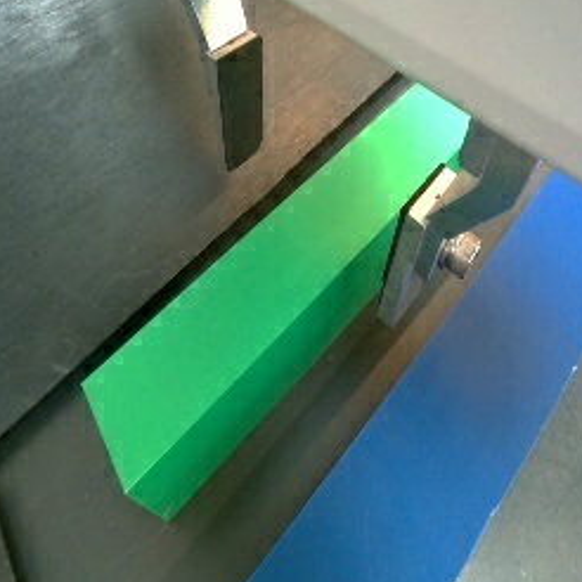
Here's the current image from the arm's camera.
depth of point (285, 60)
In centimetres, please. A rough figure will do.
21 cm

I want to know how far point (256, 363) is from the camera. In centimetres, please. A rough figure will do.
13 cm

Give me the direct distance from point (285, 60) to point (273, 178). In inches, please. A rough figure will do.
2 in

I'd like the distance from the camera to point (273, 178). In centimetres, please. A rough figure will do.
20 cm

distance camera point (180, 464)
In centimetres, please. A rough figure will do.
13 cm

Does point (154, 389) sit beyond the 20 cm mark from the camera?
No

